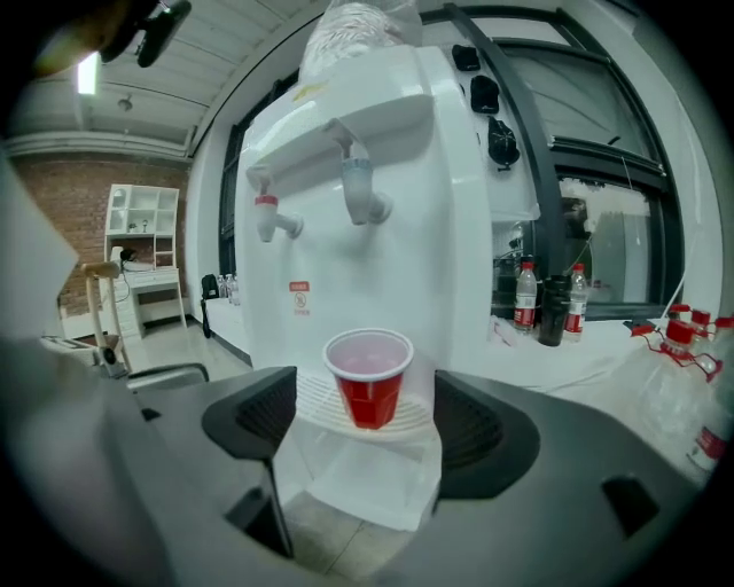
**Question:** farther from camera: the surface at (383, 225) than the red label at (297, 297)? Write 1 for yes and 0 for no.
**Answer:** 0

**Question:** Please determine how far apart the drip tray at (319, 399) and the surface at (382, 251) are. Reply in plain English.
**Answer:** The drip tray at (319, 399) and the surface at (382, 251) are 17.2 cm apart.

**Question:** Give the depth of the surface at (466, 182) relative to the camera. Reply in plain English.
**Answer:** The camera is separated from the surface at (466, 182) by 10.3 cm.

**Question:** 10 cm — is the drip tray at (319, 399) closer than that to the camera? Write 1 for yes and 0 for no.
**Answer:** 0

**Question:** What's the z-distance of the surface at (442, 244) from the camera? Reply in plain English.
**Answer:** Measured from the camera, the surface at (442, 244) is 13.5 cm away.

